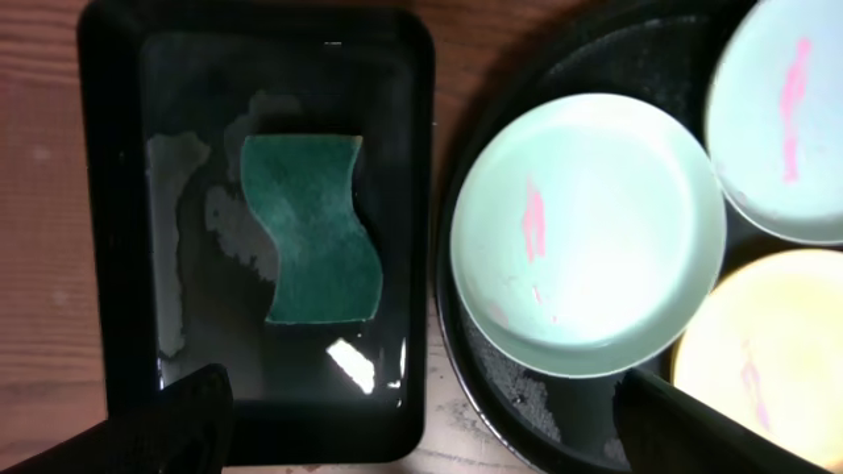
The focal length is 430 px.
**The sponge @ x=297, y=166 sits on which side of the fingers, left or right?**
Left.

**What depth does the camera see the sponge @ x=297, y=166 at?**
0.246 m.

